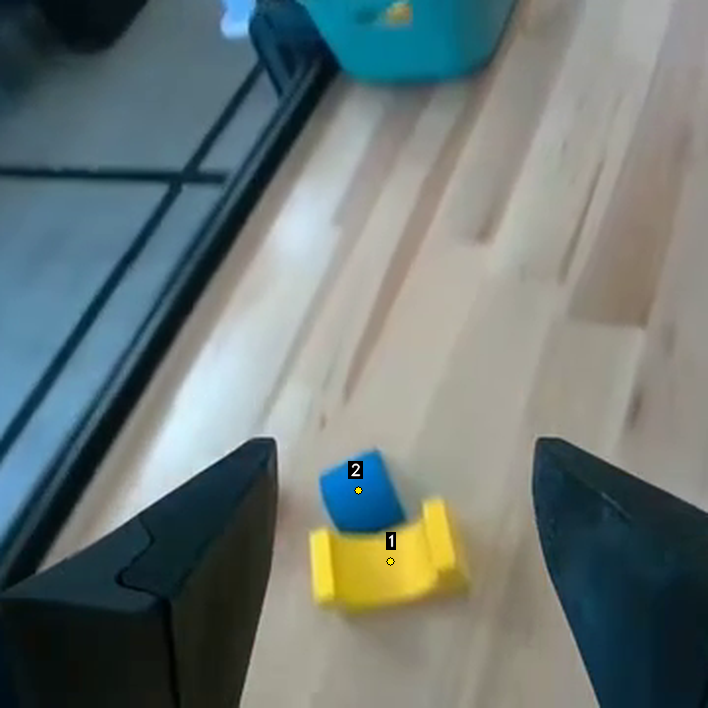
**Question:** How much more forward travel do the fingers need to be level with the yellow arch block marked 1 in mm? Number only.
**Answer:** 132

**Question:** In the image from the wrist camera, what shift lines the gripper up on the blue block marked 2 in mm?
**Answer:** left: 9, then down: 98

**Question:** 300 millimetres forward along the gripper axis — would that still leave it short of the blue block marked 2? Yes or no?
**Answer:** No.

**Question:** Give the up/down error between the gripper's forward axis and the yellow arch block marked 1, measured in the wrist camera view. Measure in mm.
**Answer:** down: 120

